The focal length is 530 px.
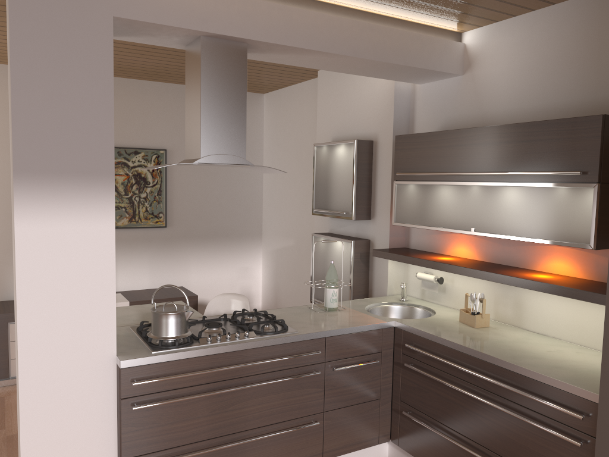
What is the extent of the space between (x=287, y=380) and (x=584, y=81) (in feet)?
7.14

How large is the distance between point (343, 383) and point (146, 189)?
3.20 m

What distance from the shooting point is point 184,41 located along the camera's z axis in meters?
2.71

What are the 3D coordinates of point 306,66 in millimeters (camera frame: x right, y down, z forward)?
(13, -992, 3241)

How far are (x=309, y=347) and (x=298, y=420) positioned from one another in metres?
0.41

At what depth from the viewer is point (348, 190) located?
3.99 meters

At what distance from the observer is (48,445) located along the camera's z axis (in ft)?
7.63

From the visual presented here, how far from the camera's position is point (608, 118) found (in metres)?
2.32

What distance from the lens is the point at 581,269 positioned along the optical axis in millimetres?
2735

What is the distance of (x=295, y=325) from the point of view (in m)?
3.03

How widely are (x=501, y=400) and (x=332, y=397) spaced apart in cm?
92

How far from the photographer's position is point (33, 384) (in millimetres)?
2275

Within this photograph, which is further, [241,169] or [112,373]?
[241,169]

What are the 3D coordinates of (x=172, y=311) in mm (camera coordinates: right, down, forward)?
(-649, 407, 2586)

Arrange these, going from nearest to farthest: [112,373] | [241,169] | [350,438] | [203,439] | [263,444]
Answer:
[112,373], [203,439], [263,444], [350,438], [241,169]

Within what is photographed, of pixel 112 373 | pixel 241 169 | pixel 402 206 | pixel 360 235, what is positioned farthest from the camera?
pixel 241 169

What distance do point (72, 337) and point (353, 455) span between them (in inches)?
71.4

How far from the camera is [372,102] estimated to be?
397 cm

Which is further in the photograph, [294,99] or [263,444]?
[294,99]

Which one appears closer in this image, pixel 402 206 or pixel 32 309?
pixel 32 309

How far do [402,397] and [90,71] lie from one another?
2415 millimetres

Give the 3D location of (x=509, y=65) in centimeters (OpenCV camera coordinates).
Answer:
(120, -95, 308)

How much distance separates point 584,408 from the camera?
2.15 meters
